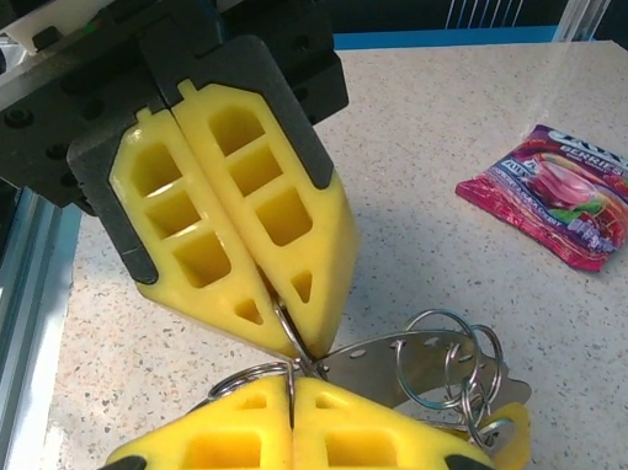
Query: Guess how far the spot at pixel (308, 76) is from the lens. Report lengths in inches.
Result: 6 in or so.
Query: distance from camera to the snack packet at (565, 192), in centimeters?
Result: I'd say 41 cm.
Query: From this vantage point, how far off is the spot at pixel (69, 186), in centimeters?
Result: 14 cm.
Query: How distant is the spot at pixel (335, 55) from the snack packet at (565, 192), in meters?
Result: 0.33 m
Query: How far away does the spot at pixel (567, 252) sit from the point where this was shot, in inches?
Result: 15 in, roughly.
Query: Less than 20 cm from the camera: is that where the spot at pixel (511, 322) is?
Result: No
